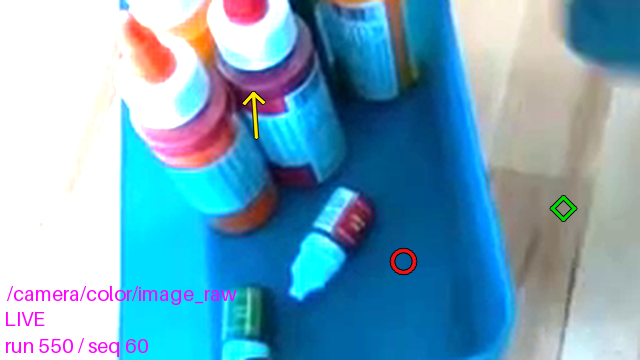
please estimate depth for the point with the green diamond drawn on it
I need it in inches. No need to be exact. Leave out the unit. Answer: 13
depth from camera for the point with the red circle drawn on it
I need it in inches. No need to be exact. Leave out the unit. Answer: 13
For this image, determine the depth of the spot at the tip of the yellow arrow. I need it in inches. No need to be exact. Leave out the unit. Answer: 11
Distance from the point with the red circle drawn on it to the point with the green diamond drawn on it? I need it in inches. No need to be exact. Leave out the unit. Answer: 3
